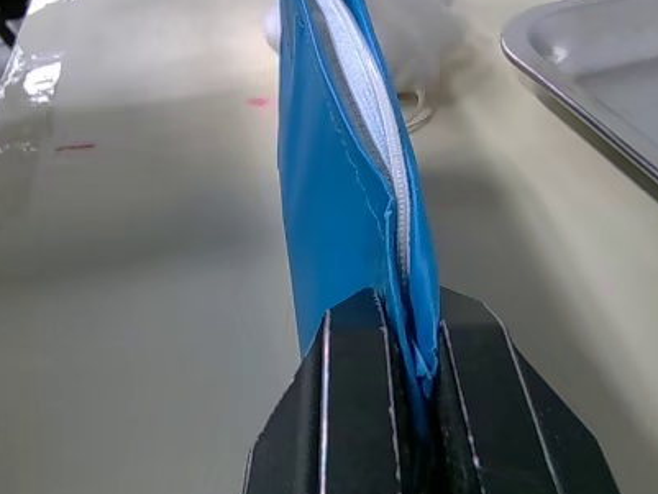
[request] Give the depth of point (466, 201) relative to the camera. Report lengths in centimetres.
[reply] 22.2 cm
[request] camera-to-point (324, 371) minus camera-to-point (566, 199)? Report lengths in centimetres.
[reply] -15.1 cm
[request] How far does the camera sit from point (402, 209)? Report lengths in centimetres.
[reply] 9.4 cm
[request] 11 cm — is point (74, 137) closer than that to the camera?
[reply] no
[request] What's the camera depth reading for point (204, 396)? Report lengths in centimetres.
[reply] 16.5 cm
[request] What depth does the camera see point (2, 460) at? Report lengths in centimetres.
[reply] 15.6 cm
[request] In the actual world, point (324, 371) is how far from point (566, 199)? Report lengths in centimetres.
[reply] 17.4 cm
